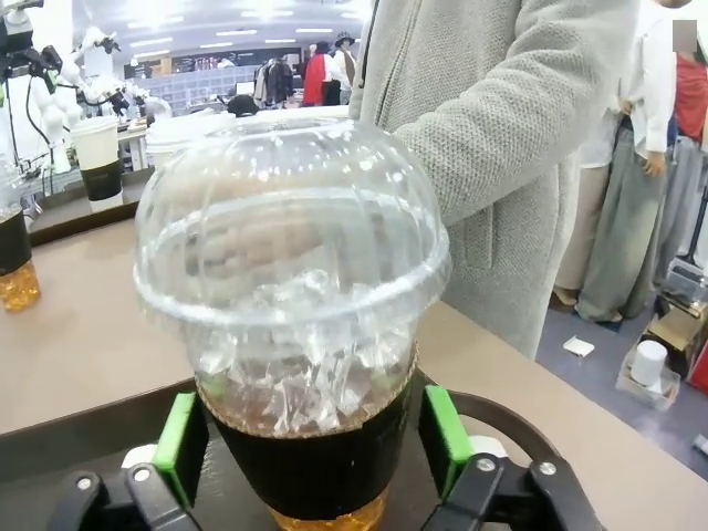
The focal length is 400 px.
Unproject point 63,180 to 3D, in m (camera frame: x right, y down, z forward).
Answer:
(-1.717, -0.557, 1.873)

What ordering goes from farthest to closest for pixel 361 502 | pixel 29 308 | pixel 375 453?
pixel 29 308 > pixel 361 502 > pixel 375 453

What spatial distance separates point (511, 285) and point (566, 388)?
16.3 cm

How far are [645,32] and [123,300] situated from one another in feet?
5.95

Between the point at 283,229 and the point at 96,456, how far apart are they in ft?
0.76

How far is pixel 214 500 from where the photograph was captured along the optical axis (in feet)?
0.61

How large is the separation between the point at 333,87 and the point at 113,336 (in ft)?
17.67

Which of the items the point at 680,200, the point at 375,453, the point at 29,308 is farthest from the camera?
the point at 680,200

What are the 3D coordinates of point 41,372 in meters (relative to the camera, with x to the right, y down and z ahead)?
(-0.278, 0.086, 0.270)

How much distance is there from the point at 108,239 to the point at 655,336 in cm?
197.6

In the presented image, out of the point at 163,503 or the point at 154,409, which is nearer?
the point at 163,503

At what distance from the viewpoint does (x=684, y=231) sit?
1.81 metres

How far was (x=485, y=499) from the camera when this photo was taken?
0.242 ft

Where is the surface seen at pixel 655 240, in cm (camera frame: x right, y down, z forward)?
(150.3, -17.4, 159.7)

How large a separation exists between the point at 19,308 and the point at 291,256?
0.48 meters

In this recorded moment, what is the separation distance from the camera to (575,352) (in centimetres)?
158.8

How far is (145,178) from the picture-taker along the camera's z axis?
31.74 inches

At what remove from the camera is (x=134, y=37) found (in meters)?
4.16

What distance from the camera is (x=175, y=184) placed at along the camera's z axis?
0.265ft

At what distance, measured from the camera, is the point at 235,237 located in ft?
0.25

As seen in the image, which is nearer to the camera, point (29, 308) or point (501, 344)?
point (501, 344)

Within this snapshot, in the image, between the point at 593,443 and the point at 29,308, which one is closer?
the point at 593,443

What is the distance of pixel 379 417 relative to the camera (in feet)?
0.33
